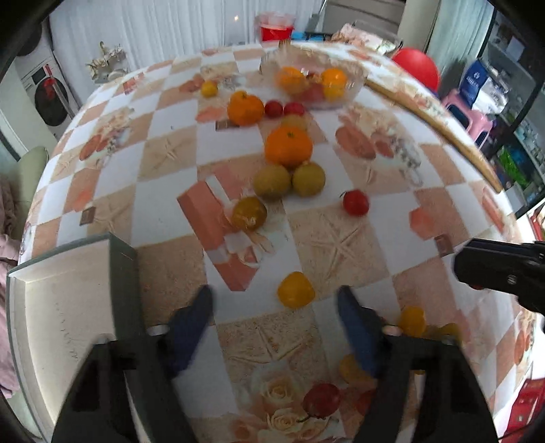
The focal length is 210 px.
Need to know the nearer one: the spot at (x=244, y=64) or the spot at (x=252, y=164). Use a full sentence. Of the spot at (x=252, y=164) and the spot at (x=244, y=64), the one nearer the lens is the spot at (x=252, y=164).
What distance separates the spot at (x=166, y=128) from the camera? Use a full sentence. The picture puts the spot at (x=166, y=128) at a depth of 7.8 inches.
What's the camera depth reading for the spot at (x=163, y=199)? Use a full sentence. Looking through the camera, the spot at (x=163, y=199) is about 6.2 inches away.
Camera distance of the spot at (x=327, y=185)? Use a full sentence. Measured from the camera, the spot at (x=327, y=185) is 6.6 inches away.
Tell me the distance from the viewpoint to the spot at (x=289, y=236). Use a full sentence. The picture puts the spot at (x=289, y=236) at a depth of 5.9 inches.
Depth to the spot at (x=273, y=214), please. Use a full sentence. As far as I can tell, the spot at (x=273, y=214) is 6.1 inches from the camera.
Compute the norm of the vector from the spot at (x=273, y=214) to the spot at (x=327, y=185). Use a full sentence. The estimated distance from the spot at (x=327, y=185) to the spot at (x=273, y=214) is 2.1 inches.
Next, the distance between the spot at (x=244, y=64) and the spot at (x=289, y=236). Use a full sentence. The distance separating the spot at (x=244, y=64) and the spot at (x=289, y=236) is roughly 12.6 inches.
